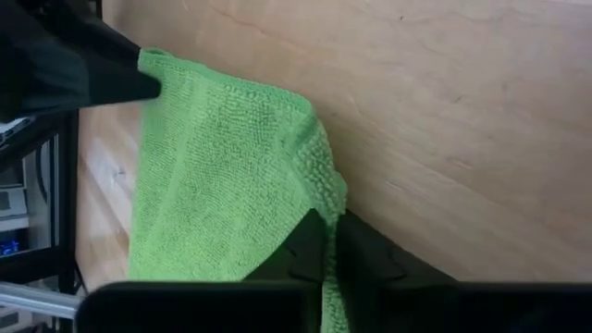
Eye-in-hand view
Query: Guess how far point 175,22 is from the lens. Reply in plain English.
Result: Approximately 0.169 meters.
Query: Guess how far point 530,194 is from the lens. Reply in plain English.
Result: Approximately 0.068 meters.
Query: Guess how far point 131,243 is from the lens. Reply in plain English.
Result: Approximately 0.230 meters.
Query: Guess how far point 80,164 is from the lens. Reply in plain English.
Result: Approximately 0.371 meters.
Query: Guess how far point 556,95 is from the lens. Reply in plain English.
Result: Approximately 0.063 meters.
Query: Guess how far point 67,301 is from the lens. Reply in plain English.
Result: Approximately 0.391 meters.
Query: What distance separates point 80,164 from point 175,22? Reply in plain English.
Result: They're about 0.296 meters apart.
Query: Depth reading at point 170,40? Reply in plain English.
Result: The camera is 0.174 meters from point 170,40.
